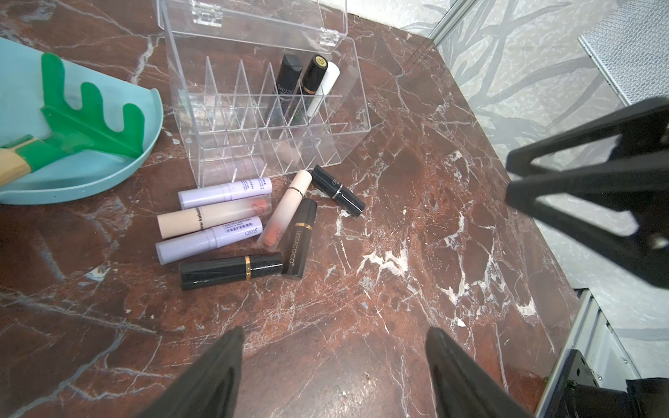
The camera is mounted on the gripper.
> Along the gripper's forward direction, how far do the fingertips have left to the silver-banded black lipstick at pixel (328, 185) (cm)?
19.5 centimeters
